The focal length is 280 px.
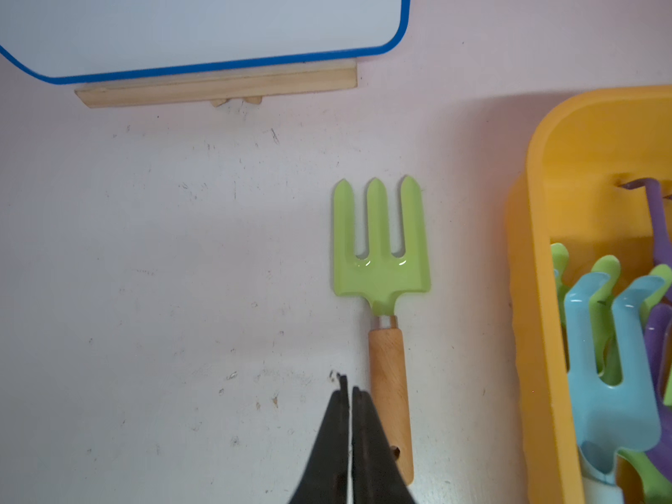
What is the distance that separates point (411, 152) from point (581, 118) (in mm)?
108

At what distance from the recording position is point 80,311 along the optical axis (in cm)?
22.5

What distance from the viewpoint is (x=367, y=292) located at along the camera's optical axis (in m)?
0.20

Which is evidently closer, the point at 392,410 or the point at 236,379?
the point at 392,410

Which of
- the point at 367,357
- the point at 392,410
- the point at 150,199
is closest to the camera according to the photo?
the point at 392,410

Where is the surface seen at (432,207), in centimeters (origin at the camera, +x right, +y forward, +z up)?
(7.6, 21.6, 3.3)

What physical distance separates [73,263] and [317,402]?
221 mm

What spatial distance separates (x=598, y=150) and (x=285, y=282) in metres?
0.23

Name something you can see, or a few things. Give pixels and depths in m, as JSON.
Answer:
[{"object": "storage box", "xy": [541, 349], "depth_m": 0.133}]

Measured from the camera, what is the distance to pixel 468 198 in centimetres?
21.5

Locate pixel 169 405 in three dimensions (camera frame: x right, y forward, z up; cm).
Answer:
(-11.4, 20.1, -9.9)

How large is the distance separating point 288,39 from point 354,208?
120 mm

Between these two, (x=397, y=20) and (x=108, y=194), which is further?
(x=108, y=194)

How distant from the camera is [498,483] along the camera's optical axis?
170mm

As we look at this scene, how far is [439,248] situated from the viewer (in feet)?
0.68

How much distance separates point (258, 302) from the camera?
0.695 feet

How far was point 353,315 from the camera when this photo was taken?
7.99 inches

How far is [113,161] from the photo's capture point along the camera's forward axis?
25.6 centimetres
